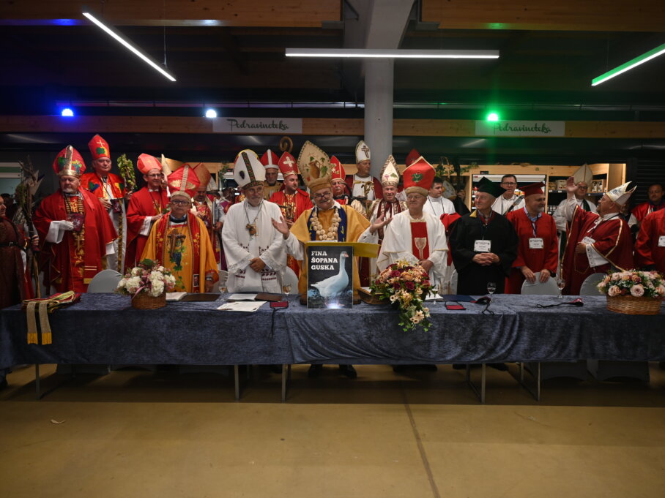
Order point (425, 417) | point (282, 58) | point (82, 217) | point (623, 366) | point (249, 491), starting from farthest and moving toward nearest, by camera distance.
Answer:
point (282, 58) > point (82, 217) > point (623, 366) > point (425, 417) > point (249, 491)

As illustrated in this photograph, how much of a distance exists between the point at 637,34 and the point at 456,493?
8.78 meters

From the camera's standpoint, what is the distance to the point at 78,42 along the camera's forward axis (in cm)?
814

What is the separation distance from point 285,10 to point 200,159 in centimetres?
498

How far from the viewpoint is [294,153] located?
31.9 ft

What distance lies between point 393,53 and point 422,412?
413 centimetres

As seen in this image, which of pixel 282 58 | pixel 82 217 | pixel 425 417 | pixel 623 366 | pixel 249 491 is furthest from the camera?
pixel 282 58

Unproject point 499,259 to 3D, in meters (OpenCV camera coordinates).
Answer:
(1.68, 0.11, 4.01)

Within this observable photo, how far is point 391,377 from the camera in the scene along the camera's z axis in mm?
3783

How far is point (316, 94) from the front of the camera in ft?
32.3

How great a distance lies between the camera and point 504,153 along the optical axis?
944cm

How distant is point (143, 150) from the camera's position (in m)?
9.46

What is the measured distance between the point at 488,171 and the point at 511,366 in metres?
6.24

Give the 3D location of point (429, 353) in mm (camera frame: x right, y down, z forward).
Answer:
(736, 794, 3043)

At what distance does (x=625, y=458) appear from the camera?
2530mm

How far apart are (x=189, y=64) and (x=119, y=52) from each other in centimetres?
142

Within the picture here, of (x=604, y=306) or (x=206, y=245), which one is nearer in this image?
(x=604, y=306)

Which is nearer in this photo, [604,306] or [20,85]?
[604,306]

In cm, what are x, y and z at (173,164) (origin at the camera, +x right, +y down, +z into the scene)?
(-259, -138, 664)

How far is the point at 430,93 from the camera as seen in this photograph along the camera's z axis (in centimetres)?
972

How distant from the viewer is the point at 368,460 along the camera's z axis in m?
2.53

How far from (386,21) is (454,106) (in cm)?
459

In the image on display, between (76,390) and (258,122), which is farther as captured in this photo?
(258,122)
